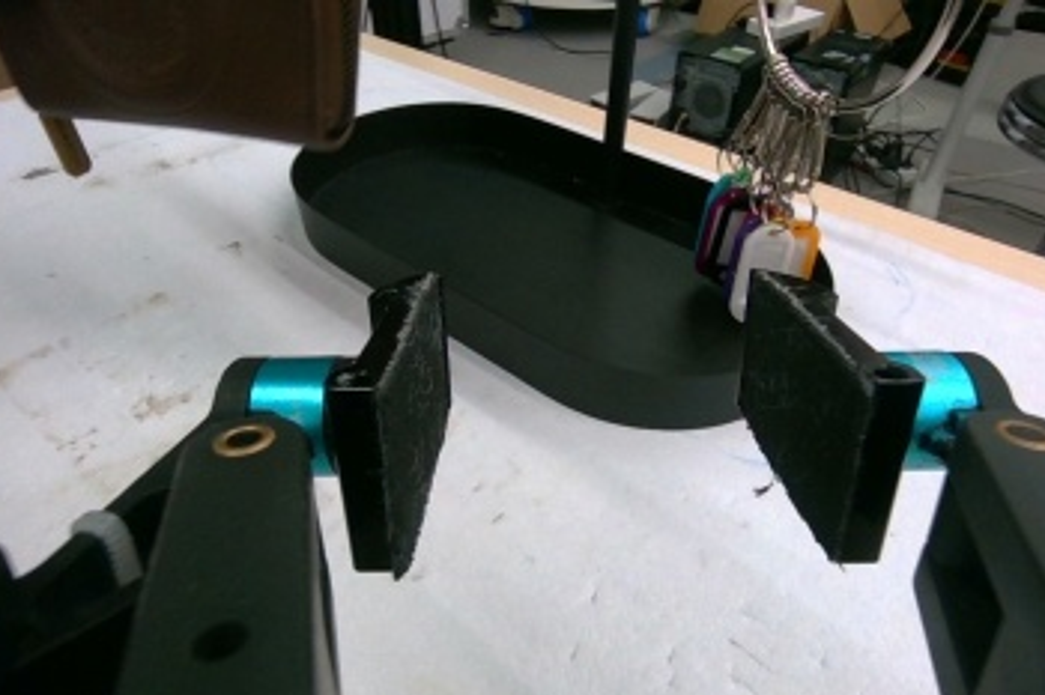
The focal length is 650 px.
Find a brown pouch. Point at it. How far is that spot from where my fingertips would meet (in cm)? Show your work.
Where the fingertips would meet: pixel (594, 394), depth ≈ 11.2 cm
Brown pouch: pixel (225, 67), depth ≈ 18.1 cm
Forward = object depth − fingertip depth = 18.1 − 11.2 = 6.9 cm
Right of the fingertips ≈ -9.8 cm
Down from the fingertips ≈ -8.8 cm
Straight-line distance = √(forward² + right² + down²) = √(6.9² + (-9.8)² + (-8.8)²) = 14.9 cm
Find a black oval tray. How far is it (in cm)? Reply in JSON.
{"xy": [461, 192], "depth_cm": 38.9}
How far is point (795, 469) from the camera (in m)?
0.097
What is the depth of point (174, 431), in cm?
25.0
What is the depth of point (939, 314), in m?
0.313
